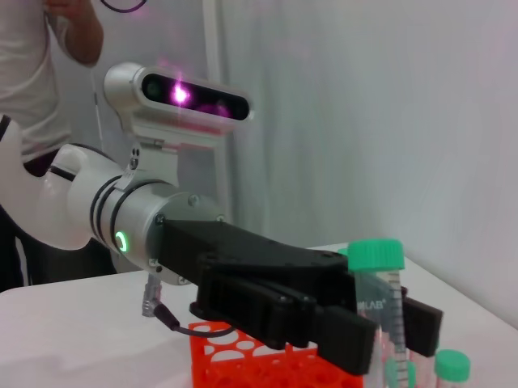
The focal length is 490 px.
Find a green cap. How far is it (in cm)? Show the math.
Position in the image: (452, 363)
Edge pixels: (435, 366), (469, 366)
Span in the image = 469 - 435 = 34 px
True span ≈ 2.0 cm
Depth = focal length * true span / span in the image = 490 * 2.0 / 34 = 28.8 cm
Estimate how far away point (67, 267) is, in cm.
112.9
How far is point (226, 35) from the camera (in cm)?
154.3
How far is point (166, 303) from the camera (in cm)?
60.6
